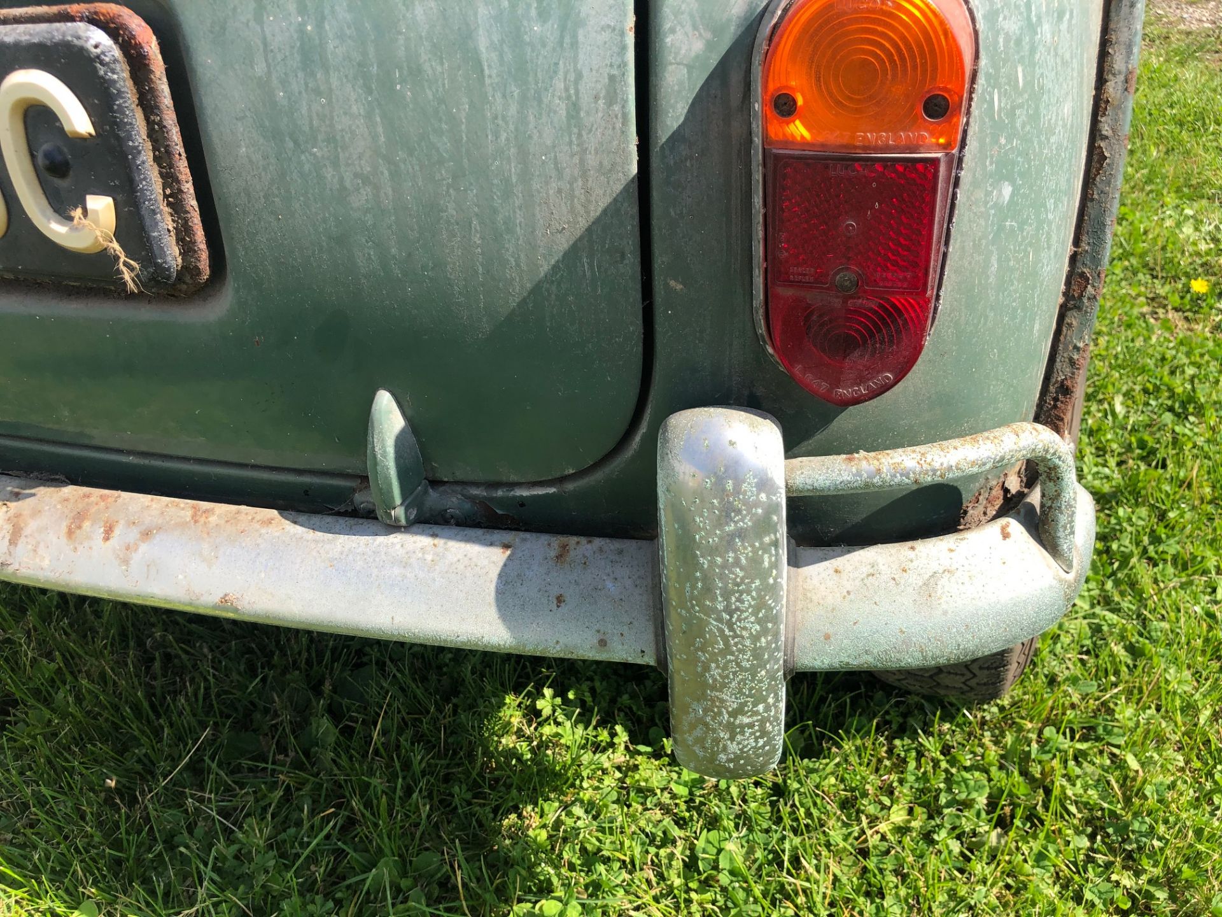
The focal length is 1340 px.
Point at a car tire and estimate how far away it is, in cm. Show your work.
Pixel: (968, 675)
Edges: (883, 680), (1030, 660)
Apparent span = sqrt((1030 - 883)^2 + (680 - 660)^2) = 148 px
Real span ≈ 10.9 cm
Depth = focal length * real span / apparent span = 1340 * 10.9 / 148 = 98.7 cm
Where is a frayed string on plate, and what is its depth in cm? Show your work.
Pixel: (111, 249)
Edges: (75, 208), (143, 291)
Apparent span = sqrt((143 - 75)^2 + (291 - 208)^2) = 107 px
Real span ≈ 6.0 cm
Depth = focal length * real span / apparent span = 1340 * 6.0 / 107 = 75.1 cm
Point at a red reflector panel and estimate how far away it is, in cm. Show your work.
Pixel: (852, 268)
Edges: (840, 402), (864, 160)
Apparent span = sqrt((864 - 840)^2 + (402 - 160)^2) = 243 px
Real span ≈ 12.2 cm
Depth = focal length * real span / apparent span = 1340 * 12.2 / 243 = 67.3 cm
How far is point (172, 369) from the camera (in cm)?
80.8
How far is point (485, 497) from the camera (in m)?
0.812
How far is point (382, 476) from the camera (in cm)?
78.1
